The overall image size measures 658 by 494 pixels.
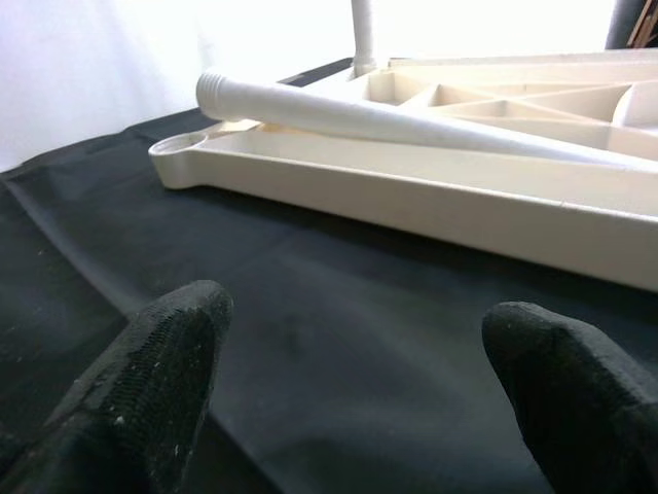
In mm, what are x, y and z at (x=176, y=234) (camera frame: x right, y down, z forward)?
(-101, -9, 270)

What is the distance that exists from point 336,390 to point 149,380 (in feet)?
0.317

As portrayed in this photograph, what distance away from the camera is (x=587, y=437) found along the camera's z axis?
2.60 inches

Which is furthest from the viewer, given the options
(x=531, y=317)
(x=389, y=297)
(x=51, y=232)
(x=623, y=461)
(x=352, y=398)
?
(x=51, y=232)

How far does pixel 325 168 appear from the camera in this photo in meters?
0.234

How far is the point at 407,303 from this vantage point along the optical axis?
0.626 feet

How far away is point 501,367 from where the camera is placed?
9.3cm

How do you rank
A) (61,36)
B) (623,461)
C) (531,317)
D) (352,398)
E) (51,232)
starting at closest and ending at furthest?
(623,461)
(531,317)
(352,398)
(51,232)
(61,36)

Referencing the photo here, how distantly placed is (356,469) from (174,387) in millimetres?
77

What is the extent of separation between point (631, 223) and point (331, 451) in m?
0.133

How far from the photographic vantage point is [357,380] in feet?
0.500

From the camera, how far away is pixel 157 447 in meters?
0.064

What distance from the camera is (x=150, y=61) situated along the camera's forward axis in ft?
1.825

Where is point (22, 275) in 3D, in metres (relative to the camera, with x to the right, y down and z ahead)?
(-0.193, 0.017, 0.257)

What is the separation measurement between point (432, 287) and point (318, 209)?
0.093 metres

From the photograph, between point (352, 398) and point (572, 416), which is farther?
point (352, 398)

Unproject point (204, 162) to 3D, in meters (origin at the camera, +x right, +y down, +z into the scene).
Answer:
(-0.091, -0.061, 0.294)

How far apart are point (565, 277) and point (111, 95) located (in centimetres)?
56.2

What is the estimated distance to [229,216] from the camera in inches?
10.91

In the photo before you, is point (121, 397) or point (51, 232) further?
point (51, 232)

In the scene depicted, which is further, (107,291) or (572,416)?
(107,291)

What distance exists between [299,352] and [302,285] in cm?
4.2

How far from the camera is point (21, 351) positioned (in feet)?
0.652
